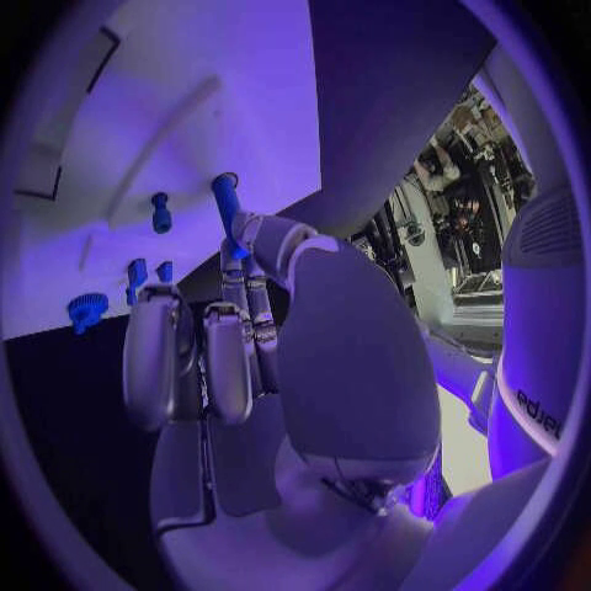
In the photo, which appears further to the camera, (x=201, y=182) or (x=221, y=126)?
(x=201, y=182)

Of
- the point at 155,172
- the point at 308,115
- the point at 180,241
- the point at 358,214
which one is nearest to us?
the point at 155,172

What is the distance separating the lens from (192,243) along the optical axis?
167 mm

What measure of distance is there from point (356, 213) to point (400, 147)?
21.1 centimetres

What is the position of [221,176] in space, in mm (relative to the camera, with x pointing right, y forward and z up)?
(-52, 104, 70)

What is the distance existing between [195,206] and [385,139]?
0.213m

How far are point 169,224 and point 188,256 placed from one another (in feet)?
0.378

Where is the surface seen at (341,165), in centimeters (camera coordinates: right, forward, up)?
(6.0, 17.0, 12.4)

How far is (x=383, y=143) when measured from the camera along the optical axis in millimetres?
150

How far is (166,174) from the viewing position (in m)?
0.076

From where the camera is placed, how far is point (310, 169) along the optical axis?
15.6 cm

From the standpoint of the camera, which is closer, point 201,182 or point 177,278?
point 201,182

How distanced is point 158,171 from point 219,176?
1.77 inches

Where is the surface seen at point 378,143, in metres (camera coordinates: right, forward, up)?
(0.103, 0.149, 0.144)

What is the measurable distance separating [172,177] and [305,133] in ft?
0.335

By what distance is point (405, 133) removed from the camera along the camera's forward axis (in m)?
0.137

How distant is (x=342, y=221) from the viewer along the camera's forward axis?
38.9 cm

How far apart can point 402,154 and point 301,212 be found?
176 mm

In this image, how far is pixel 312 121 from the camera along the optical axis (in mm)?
99

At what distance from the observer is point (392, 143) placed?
153 mm

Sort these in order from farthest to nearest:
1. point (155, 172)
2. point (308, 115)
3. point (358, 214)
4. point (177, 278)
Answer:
point (358, 214)
point (177, 278)
point (308, 115)
point (155, 172)

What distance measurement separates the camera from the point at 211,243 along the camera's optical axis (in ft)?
0.635

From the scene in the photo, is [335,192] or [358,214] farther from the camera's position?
[358,214]
